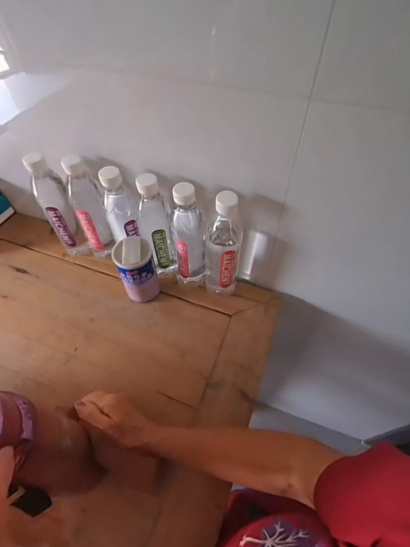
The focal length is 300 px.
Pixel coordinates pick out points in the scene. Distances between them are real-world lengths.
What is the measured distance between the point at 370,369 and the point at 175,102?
0.89 metres

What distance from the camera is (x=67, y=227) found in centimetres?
56.7

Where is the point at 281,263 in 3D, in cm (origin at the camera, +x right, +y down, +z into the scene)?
(13.8, -1.9, 53.5)

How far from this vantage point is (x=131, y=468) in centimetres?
36.9

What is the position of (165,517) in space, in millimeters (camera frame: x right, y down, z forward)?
(-50, 316, 394)

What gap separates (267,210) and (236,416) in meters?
0.32

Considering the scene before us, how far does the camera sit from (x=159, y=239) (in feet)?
1.67

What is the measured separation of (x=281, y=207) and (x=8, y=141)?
682 mm

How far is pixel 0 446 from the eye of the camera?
213mm

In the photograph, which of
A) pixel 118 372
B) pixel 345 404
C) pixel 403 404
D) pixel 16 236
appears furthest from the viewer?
pixel 345 404

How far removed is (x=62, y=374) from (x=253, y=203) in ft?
1.37

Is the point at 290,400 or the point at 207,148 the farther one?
the point at 290,400

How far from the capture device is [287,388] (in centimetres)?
104.2

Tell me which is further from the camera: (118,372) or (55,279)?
(55,279)

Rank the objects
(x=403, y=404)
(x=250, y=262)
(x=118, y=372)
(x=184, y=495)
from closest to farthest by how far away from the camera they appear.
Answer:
(x=184, y=495)
(x=118, y=372)
(x=250, y=262)
(x=403, y=404)

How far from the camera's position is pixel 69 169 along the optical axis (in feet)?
1.56

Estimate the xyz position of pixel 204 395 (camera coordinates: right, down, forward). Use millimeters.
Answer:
(0, 196, 486)

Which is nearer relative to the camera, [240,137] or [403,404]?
[240,137]

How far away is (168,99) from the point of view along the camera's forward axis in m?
0.88

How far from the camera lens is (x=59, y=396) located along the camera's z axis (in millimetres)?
484

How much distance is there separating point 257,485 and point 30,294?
51.5cm

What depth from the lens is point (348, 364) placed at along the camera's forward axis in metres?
0.77

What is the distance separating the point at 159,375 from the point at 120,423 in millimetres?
124
